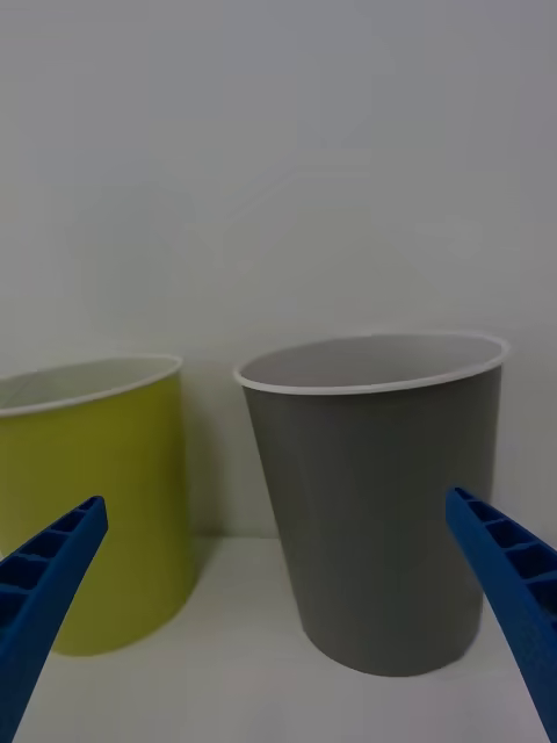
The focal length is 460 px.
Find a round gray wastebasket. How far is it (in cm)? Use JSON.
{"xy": [383, 523], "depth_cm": 30.1}
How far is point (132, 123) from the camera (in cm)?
44.5
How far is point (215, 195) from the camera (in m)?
0.443
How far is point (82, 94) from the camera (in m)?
0.448
